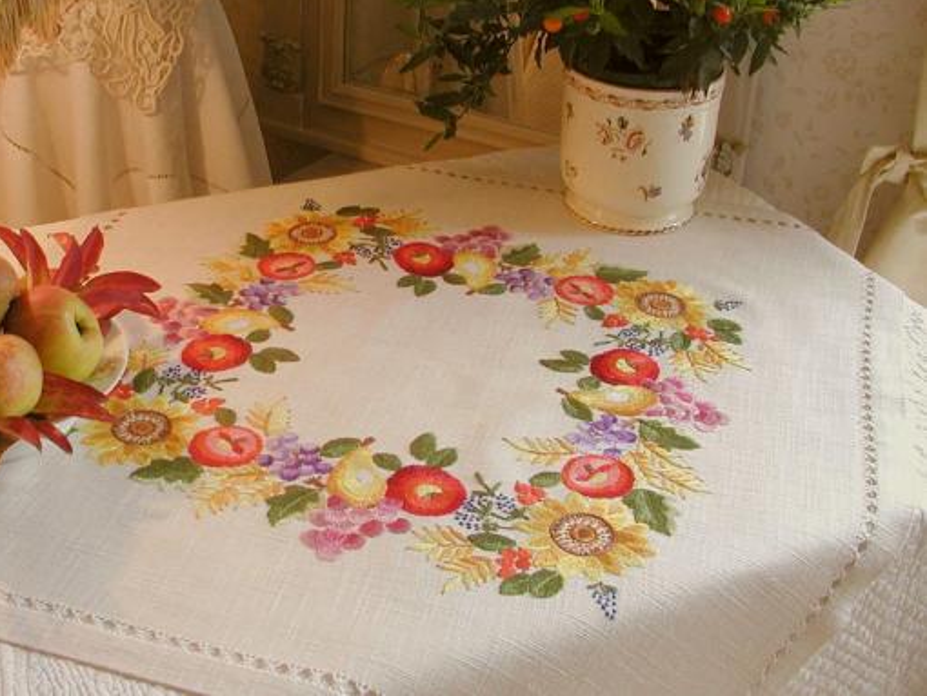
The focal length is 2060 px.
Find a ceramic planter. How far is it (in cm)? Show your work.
Position in the image: (637, 153)
Endpoints: (562, 168), (715, 135)
Size in the image = sqrt((715 - 562)**2 + (168 - 135)**2) = 157 px
Real size ~ 13.6 cm
Distance from the camera = focal length * real size / size in the image = 2060 * 13.6 / 157 = 178.4 cm
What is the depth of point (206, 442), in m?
1.54
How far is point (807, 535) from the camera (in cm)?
146.0
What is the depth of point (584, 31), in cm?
170.5
